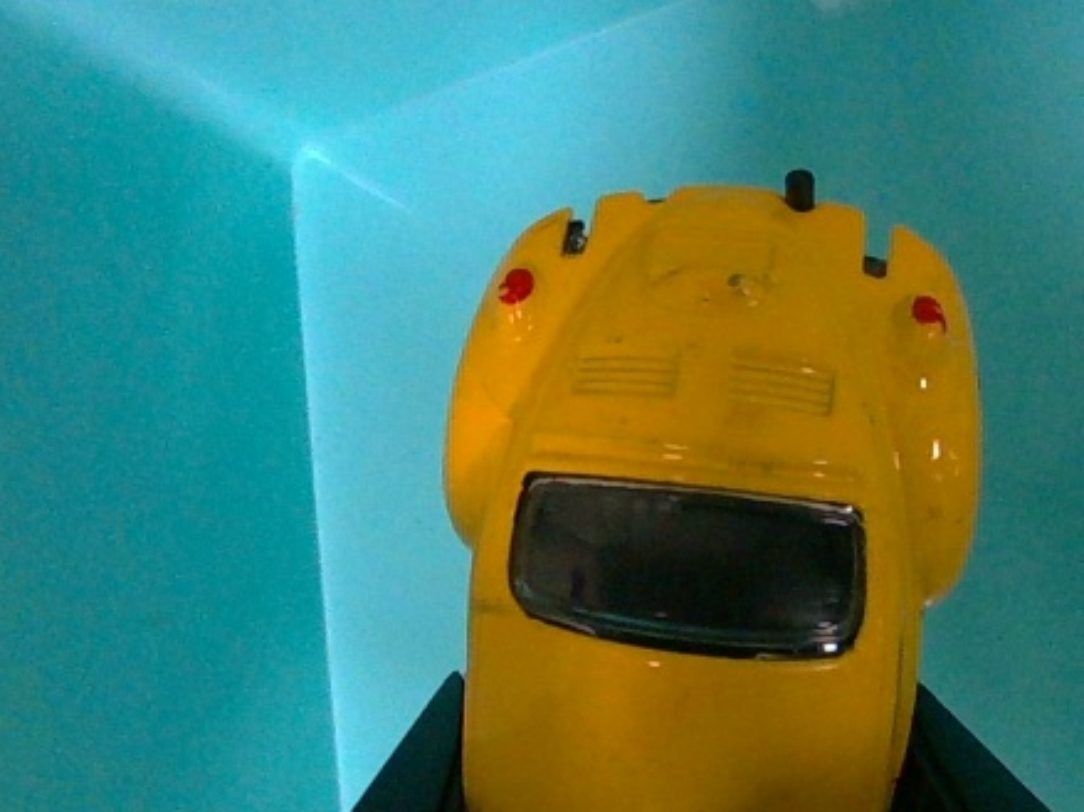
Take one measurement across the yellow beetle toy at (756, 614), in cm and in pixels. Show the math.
Physical size ≈ 3.6 cm
Endpoints: (470, 587), (922, 631)
Size in the image = sqrt((922 - 470)^2 + (631 - 587)^2) = 454 px
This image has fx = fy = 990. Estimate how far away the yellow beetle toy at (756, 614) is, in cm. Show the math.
Distance = focal length * physical size / size in the image = 990 * 3.6 / 454 = 7.9 cm
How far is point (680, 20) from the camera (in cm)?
22.4
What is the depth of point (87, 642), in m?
0.19
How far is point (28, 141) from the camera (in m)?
0.20
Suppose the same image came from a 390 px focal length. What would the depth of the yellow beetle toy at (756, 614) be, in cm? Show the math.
Distance = focal length * physical size / size in the image = 390 * 3.6 / 454 = 3.1 cm
